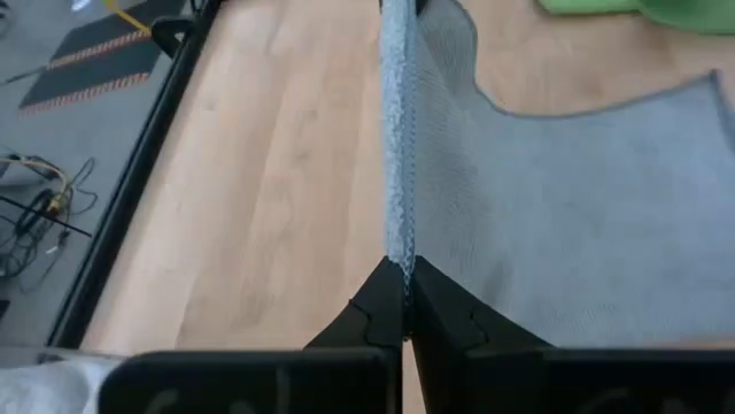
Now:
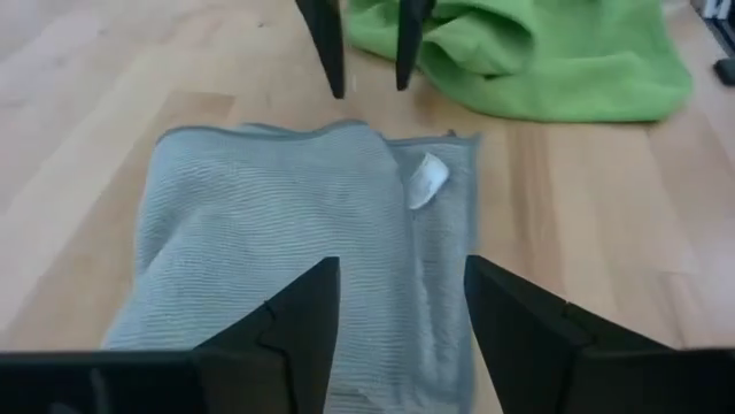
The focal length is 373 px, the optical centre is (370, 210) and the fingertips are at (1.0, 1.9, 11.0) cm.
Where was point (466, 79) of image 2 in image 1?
[698, 3]
